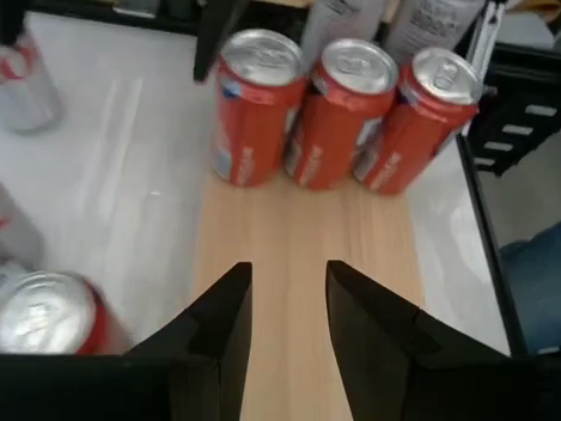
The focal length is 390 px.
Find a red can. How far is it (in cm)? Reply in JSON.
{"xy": [439, 86], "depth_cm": 27.2}
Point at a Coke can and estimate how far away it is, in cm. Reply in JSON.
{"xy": [354, 78], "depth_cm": 26.5}
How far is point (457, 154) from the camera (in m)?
0.473
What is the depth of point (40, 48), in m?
0.467
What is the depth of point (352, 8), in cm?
28.3
